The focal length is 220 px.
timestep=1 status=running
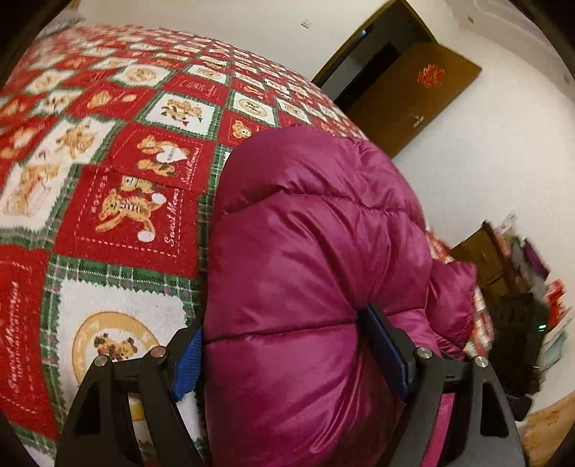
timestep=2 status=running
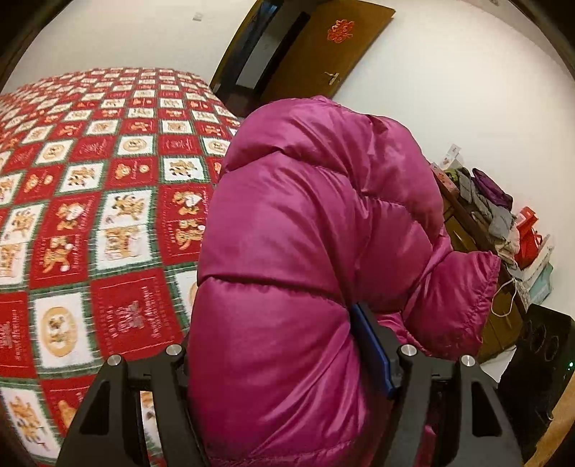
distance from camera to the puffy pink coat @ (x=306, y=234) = 0.09 metres
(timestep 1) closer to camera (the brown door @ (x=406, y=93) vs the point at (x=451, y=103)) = The point at (x=451, y=103)
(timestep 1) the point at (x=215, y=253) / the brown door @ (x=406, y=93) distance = 2.63 metres
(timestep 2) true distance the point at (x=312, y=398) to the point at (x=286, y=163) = 0.10 metres
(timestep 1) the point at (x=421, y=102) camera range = 1.60 metres
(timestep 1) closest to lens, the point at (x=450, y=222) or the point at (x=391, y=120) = The point at (x=450, y=222)
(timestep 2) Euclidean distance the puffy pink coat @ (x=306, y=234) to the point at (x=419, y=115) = 1.81 metres
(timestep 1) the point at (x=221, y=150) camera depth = 0.20 metres
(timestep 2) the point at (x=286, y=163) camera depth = 0.09 metres
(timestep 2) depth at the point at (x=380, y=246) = 0.11 metres
